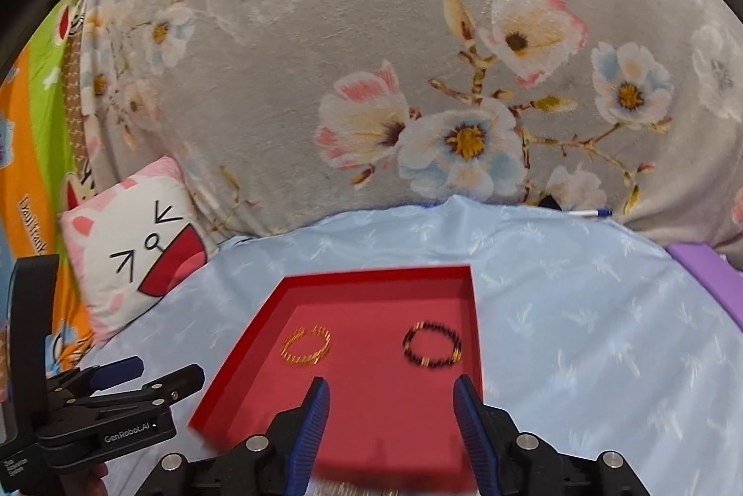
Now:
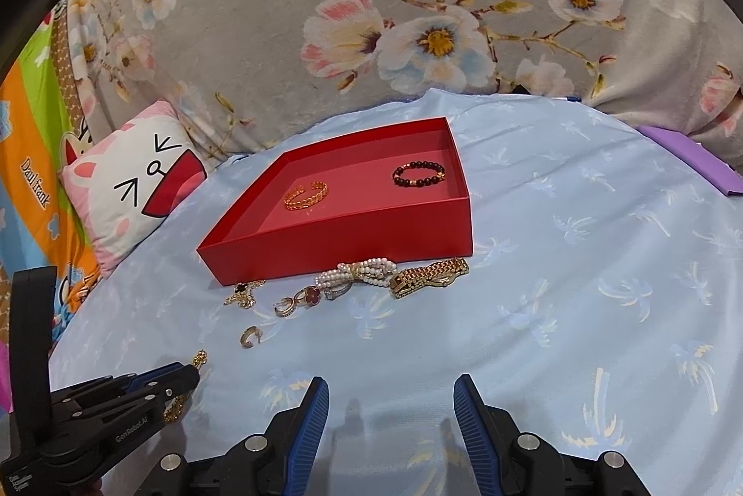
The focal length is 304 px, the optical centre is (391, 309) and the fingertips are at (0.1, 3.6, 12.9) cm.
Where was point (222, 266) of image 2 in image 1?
[213, 434]
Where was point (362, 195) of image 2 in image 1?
[368, 365]
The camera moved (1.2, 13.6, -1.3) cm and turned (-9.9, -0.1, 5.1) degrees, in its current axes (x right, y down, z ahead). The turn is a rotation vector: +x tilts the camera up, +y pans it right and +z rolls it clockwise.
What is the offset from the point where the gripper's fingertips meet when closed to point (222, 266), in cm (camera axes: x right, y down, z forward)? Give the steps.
In image 1: (213, 434)
Lens distortion: too large to triangulate
Depth: about 24.9 cm
Right of the camera: about -15.6 cm
Down from the camera: about -4.0 cm
Offset = (right, down, depth) - fingertips = (-15.6, -4.0, 24.9) - (0.1, 3.6, 12.9) = (-15.7, -7.6, 12.0) cm
Between the fingers? no
